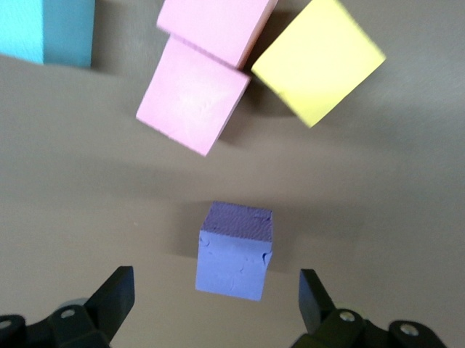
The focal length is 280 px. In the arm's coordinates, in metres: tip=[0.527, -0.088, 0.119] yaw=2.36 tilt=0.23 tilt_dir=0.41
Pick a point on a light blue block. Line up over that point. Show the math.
Light blue block: at (42, 32)
Spot straight below the gripper: (234, 204)
Offset right in the image ≈ -0.125 m
Offset up in the image ≈ 0.148 m
Image right, in the arm's axes = (cos(yaw), sin(yaw)) = (cos(2.36), sin(2.36)) = (-0.710, 0.704)
Image up, in the arm's axes = (-sin(yaw), cos(yaw)) = (-0.704, -0.710)
Move = offset right · image right + offset up · image up = -0.125 · (-0.710, 0.704) + 0.148 · (-0.704, -0.710) = (-0.015, -0.193) m
Target = tip + move = (0.527, -0.088) + (-0.015, -0.193) = (0.512, -0.281) m
Distance to move = √((-0.015)² + (-0.193)²) = 0.194 m
Lined up before moving (within 0.02 m)? 0.194 ≥ 0.02, so no
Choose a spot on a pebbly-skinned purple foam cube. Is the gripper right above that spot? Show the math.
Pebbly-skinned purple foam cube: at (236, 232)
Spot straight below the gripper: (234, 204)
Offset right in the image ≈ 0.005 m
Offset up in the image ≈ -0.008 m
Image right, in the arm's axes = (cos(yaw), sin(yaw)) = (cos(2.36), sin(2.36)) = (-0.710, 0.704)
Image up, in the arm's axes = (-sin(yaw), cos(yaw)) = (-0.704, -0.710)
Move = offset right · image right + offset up · image up = 0.005 · (-0.710, 0.704) + (-0.008) · (-0.704, -0.710) = (0.002, 0.009) m
Target = tip + move = (0.527, -0.088) + (0.002, 0.009) = (0.529, -0.079) m
Distance to move = √(0.002² + 0.009²) = 0.009 m
Lined up (within 0.02 m)? 0.009 < 0.02, so yes
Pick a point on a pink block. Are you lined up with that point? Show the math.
Pink block: at (194, 92)
Spot straight below the gripper: (234, 204)
Offset right in the image ≈ -0.022 m
Offset up in the image ≈ 0.107 m
Image right, in the arm's axes = (cos(yaw), sin(yaw)) = (cos(2.36), sin(2.36)) = (-0.710, 0.704)
Image up, in the arm's axes = (-sin(yaw), cos(yaw)) = (-0.704, -0.710)
Move = offset right · image right + offset up · image up = -0.022 · (-0.710, 0.704) + 0.107 · (-0.704, -0.710) = (-0.060, -0.091) m
Target = tip + move = (0.527, -0.088) + (-0.060, -0.091) = (0.467, -0.179) m
Distance to move = √((-0.060)² + (-0.091)²) = 0.109 m
Lined up (within 0.02 m)? 0.109 ≥ 0.02, so no
